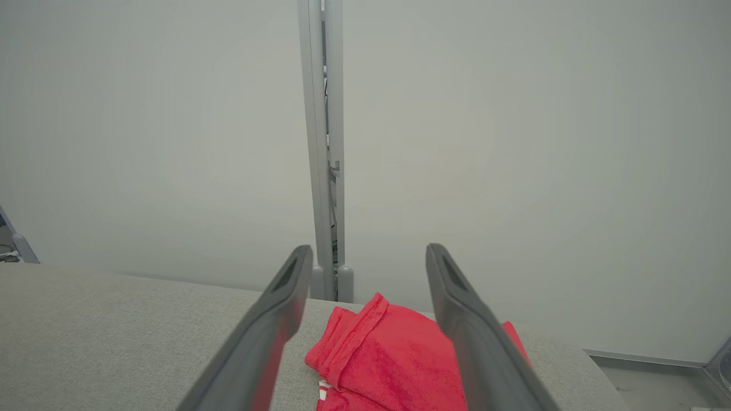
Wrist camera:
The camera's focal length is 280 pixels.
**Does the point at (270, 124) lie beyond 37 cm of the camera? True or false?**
true

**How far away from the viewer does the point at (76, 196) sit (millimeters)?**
721 mm

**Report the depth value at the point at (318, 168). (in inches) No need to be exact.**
23 in

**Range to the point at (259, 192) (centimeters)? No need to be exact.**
62 cm

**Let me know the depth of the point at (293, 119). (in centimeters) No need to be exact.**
54 cm

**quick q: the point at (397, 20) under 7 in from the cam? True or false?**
false

